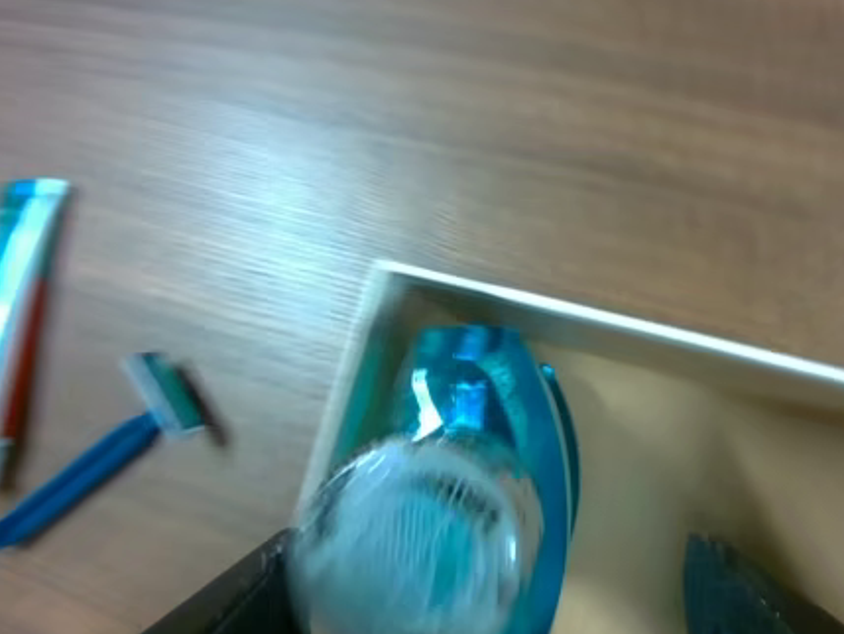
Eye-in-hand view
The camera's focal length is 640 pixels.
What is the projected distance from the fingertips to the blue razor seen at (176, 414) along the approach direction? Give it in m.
0.152 m

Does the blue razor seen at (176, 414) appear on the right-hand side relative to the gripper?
No

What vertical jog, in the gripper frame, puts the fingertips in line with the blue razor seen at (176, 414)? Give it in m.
Down: 0.071 m

